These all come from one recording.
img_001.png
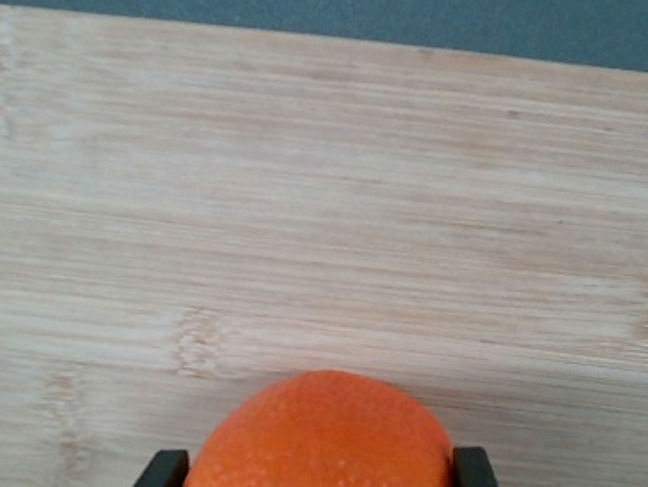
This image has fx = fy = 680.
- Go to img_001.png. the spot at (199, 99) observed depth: 17.9 cm.
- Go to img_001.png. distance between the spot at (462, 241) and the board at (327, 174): 3.9 cm.
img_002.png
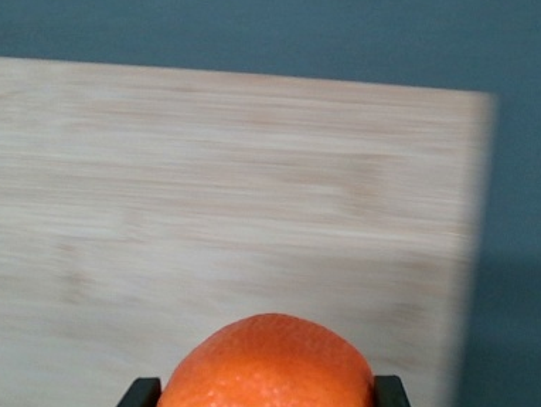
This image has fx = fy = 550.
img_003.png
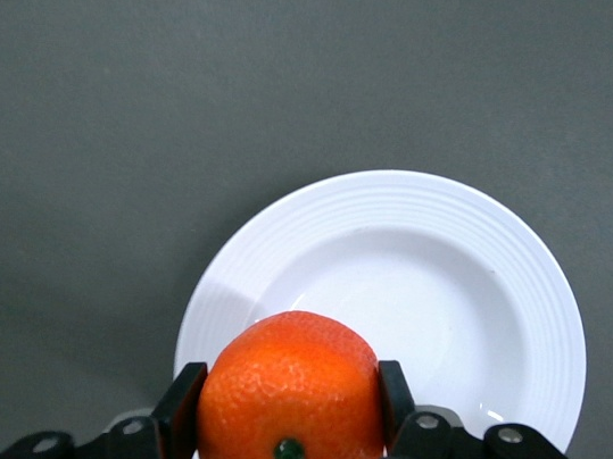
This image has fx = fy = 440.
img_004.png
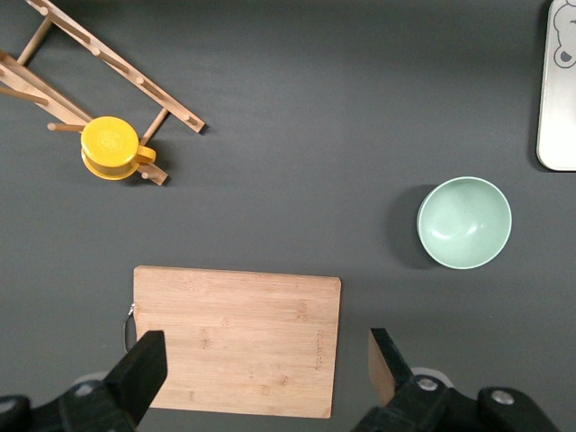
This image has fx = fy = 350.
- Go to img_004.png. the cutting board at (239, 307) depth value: 56.1 cm.
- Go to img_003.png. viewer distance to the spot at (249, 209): 26.0 cm.
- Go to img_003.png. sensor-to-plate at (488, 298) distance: 24.6 cm.
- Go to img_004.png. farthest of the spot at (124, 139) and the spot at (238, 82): The spot at (238, 82).
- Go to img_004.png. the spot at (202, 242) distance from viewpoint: 56.3 cm.
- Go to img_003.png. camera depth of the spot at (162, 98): 25.5 cm.
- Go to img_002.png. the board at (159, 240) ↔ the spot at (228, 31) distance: 11.6 cm.
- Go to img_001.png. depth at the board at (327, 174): 17.7 cm.
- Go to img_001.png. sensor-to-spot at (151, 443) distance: 18.7 cm.
